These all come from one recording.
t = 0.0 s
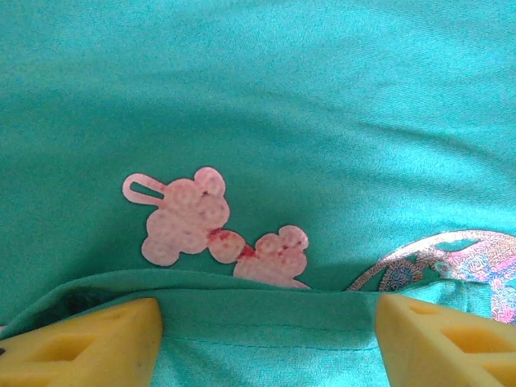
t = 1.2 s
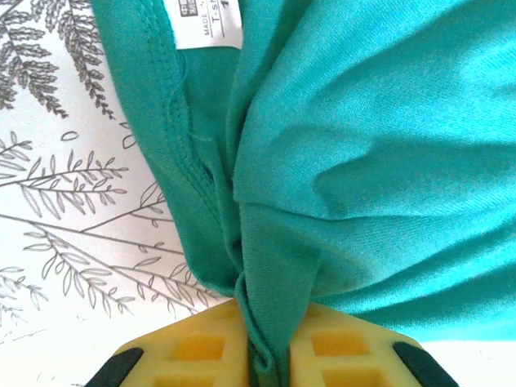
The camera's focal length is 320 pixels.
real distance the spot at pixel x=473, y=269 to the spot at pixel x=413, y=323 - 2.4 centimetres
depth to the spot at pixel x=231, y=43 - 8.1 centimetres
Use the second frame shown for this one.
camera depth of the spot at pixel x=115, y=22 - 7.9 centimetres
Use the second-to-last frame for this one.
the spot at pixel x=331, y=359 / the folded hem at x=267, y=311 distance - 2.6 centimetres
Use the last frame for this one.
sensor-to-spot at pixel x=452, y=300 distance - 9.5 centimetres
